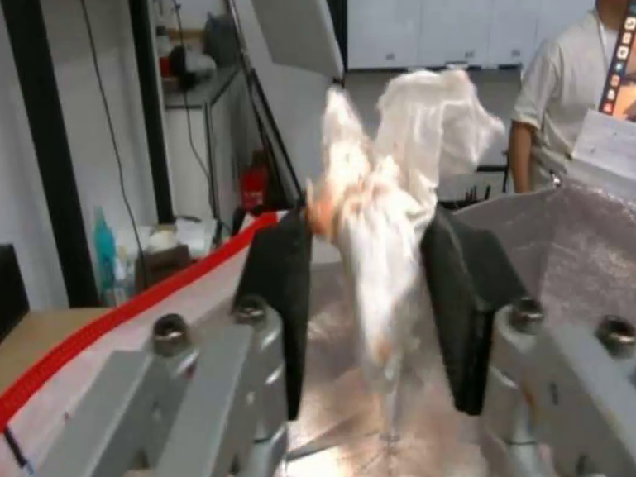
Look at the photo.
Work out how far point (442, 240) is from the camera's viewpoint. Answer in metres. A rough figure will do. 0.11 metres from the camera.
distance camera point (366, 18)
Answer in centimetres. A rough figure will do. Somewhere near 244 centimetres.
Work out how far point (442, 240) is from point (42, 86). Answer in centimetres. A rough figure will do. Close to 84 centimetres.
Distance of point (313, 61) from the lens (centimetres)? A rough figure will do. It's about 163 centimetres away.
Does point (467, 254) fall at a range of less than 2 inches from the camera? No.
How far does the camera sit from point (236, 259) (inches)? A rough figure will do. I'd say 9 inches.
